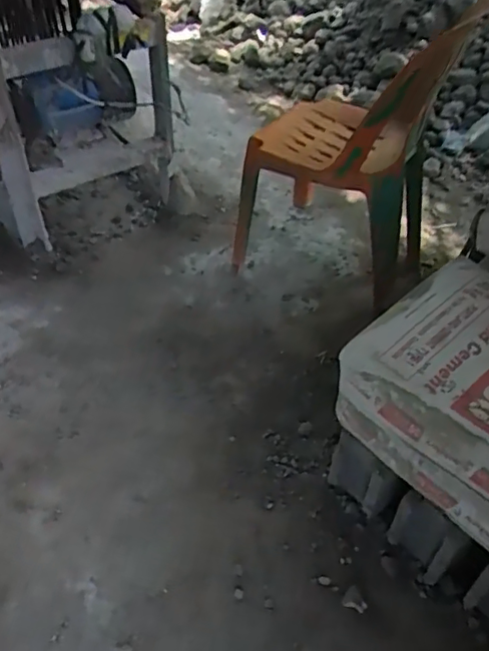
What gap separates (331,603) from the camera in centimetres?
110.5

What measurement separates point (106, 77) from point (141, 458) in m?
1.077

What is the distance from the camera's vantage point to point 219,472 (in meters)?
1.284

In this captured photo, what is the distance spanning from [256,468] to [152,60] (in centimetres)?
115.1

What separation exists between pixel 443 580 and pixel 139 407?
0.761m

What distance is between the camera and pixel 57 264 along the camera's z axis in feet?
6.046

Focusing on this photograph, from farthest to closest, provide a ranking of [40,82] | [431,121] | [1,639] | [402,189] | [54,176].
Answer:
[431,121] → [402,189] → [54,176] → [40,82] → [1,639]

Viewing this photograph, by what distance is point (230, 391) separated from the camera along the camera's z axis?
145.8cm

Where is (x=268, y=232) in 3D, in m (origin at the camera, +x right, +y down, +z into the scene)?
(0.081, -0.319, 2.043)

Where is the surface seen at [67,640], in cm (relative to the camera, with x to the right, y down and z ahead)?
(-32.0, 56.9, 104.5)

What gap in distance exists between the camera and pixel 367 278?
5.746 feet

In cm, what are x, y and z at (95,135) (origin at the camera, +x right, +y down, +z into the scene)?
(-45.0, -57.3, 179.8)

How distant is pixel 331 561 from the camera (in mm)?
1159

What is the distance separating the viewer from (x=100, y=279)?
1.830 metres

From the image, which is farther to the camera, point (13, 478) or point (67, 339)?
point (67, 339)

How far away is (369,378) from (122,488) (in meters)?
0.607

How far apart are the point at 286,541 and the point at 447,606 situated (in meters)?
0.326

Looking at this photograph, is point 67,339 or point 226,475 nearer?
point 226,475

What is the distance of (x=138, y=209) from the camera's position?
2090 mm

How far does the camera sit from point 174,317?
168.9 cm

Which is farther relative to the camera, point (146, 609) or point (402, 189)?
point (402, 189)

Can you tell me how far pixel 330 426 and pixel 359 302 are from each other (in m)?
0.465

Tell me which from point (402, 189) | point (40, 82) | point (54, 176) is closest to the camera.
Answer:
point (40, 82)
